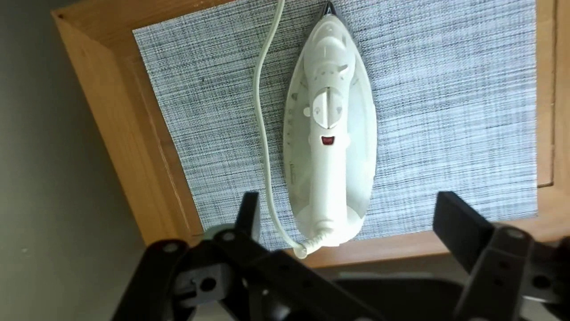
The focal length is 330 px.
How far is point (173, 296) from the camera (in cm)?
9.4
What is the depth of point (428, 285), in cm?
9.3
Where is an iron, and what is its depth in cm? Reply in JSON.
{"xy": [328, 174], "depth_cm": 30.7}
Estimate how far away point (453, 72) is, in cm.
37.8
